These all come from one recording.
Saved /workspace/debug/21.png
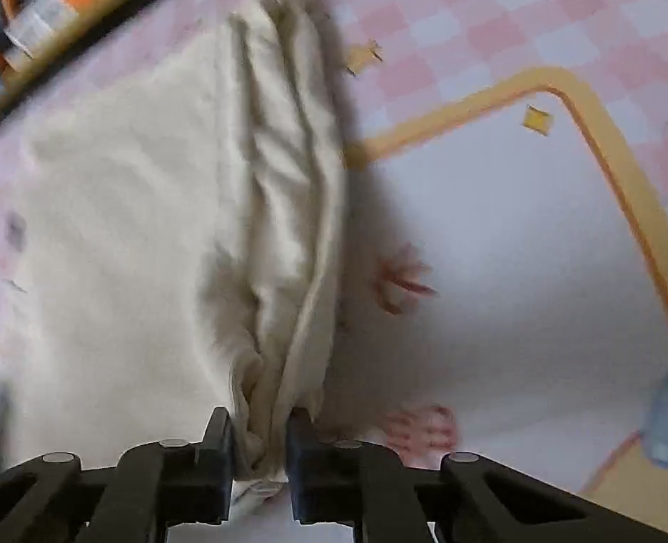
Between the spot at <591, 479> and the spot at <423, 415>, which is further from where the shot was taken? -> the spot at <423, 415>
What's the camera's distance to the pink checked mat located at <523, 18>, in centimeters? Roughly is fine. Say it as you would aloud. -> twenty-three centimetres
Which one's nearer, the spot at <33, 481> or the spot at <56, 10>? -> the spot at <33, 481>
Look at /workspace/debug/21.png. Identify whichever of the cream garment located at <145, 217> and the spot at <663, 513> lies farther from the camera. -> the cream garment located at <145, 217>
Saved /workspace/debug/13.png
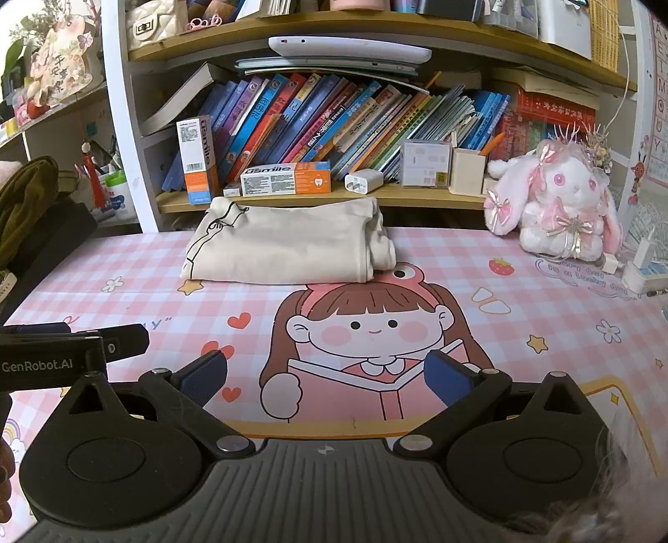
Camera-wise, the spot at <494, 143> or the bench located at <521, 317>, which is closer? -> the bench located at <521, 317>
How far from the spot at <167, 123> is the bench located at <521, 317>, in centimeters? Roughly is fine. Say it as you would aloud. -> fifty-eight centimetres
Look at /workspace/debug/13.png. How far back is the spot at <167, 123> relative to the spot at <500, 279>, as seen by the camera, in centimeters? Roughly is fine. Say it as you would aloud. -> eight centimetres
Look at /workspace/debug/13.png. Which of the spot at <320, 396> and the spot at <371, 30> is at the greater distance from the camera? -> the spot at <371, 30>
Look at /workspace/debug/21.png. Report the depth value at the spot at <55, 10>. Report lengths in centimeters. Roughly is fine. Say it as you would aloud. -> forty-eight centimetres
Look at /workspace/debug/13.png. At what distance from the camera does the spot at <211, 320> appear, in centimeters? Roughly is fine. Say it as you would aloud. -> thirty-one centimetres
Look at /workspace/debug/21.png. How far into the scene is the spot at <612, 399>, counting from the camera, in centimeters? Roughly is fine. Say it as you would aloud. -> fifteen centimetres
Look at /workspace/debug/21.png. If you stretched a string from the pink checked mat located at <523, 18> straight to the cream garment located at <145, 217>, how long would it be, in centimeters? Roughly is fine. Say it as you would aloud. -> twenty-two centimetres
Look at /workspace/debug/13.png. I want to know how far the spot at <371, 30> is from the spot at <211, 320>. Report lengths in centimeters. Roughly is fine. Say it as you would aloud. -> forty-five centimetres
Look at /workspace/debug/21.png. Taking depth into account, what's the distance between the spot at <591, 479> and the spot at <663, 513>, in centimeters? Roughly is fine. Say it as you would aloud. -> three centimetres
